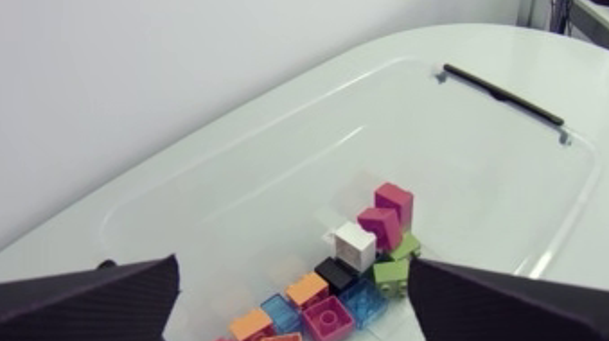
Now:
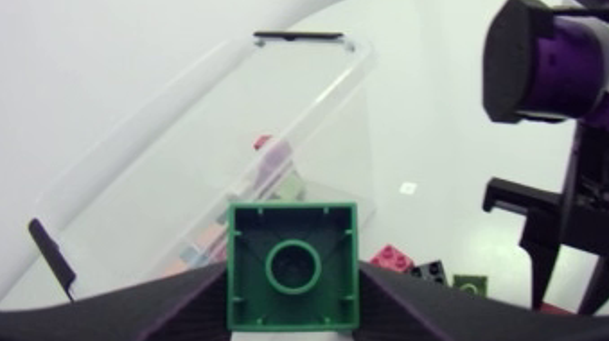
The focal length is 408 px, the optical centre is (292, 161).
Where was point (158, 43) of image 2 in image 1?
[259, 9]
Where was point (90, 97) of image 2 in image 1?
[165, 48]
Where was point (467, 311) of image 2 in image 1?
on the gripper
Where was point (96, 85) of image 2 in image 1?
[176, 35]
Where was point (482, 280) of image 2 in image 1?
out of view
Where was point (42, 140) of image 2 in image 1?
[92, 83]
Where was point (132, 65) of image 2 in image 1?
[223, 24]
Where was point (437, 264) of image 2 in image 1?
out of view
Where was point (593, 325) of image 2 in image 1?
on the gripper
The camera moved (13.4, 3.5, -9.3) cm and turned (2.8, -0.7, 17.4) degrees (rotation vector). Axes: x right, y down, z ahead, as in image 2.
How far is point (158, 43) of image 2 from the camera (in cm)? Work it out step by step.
Match in image 1: (259, 9)
Lens distortion: too large to triangulate
Depth by eye ≈ 67.7 cm
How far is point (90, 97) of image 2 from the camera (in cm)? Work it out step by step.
Match in image 1: (165, 48)
Lens distortion: too large to triangulate
Depth by eye ≈ 59.8 cm
